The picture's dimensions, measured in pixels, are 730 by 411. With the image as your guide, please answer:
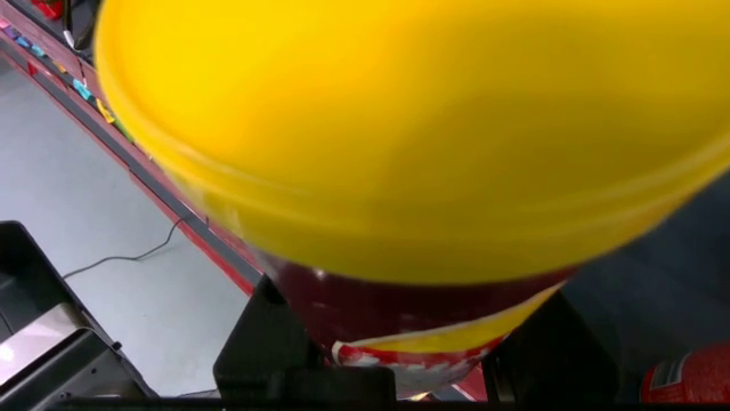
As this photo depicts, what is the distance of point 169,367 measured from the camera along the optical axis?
1.210 meters

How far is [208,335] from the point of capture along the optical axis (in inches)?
48.81

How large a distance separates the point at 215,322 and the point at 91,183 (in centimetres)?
89.2

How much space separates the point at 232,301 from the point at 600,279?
120.8cm

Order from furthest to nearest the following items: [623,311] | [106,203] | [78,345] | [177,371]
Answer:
1. [106,203]
2. [177,371]
3. [78,345]
4. [623,311]

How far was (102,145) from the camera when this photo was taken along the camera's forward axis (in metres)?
1.638

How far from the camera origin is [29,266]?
0.478 m

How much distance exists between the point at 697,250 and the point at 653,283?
49mm

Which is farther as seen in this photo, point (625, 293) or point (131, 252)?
point (131, 252)

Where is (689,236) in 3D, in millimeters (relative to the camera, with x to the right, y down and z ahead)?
(252, 23, 287)

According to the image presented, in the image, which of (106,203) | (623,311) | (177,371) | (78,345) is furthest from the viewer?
(106,203)

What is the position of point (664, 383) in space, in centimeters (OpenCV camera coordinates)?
(18.1, 10.6, 22.5)

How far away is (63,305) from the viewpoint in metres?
0.454

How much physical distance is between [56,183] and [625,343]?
6.715 feet

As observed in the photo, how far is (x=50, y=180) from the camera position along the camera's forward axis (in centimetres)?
162.2

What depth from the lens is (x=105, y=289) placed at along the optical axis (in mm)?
1372

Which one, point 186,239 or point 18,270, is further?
point 186,239

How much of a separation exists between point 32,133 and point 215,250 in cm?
129.7

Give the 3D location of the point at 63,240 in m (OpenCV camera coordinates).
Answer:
(-1.190, 0.132, 1.472)

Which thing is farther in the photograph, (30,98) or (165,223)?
(30,98)

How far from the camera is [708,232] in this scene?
0.288 meters

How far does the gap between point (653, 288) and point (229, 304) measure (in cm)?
123.6

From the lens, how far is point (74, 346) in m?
0.423
